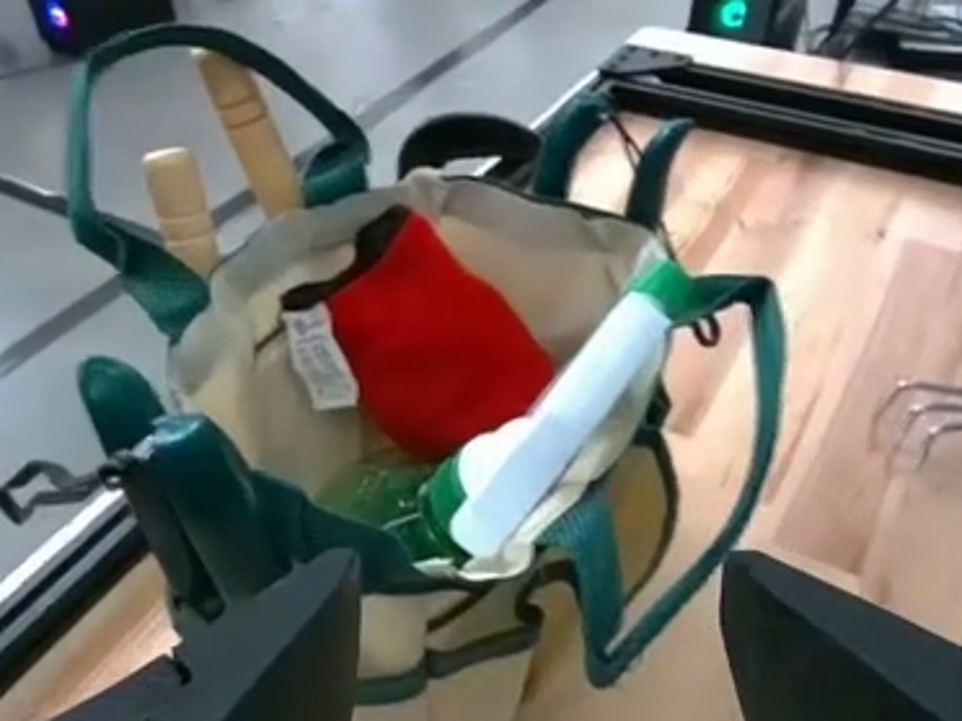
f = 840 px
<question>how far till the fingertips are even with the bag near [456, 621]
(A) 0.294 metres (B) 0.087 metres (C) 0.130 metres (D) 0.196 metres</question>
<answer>B</answer>
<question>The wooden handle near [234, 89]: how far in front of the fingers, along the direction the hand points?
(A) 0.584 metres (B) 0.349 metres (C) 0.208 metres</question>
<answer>C</answer>
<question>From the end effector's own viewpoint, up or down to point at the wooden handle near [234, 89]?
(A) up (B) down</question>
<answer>A</answer>
